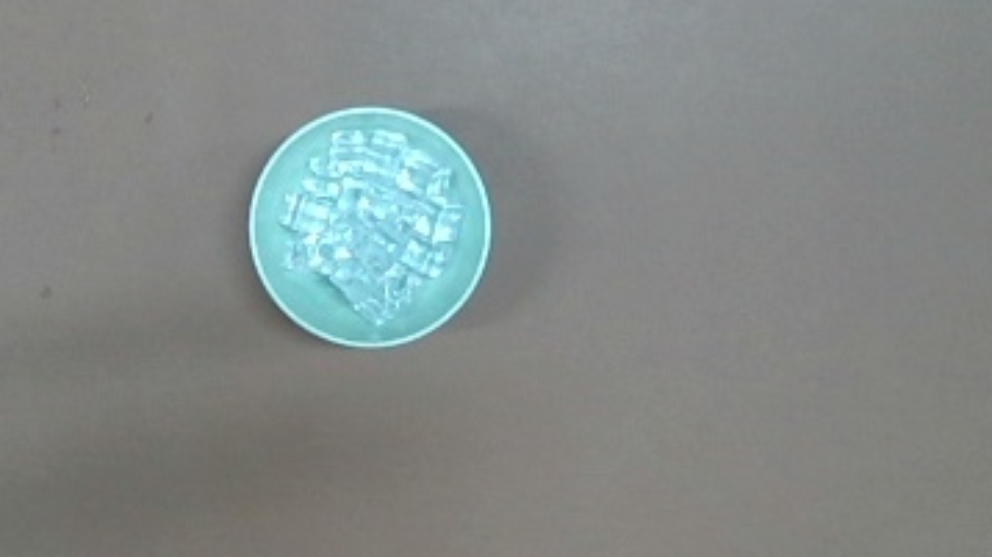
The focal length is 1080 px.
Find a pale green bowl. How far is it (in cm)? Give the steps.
Position in the image: (308, 297)
Edges: (250, 228), (489, 228)
Apparent size = 489 - 250 = 239 px
Actual size ≈ 13.5 cm
Distance = focal length × actual size / apparent size = 1080 × 13.5 / 239 = 61.0 cm
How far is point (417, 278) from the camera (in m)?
0.623
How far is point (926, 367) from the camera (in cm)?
64.9
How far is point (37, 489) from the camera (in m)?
0.670
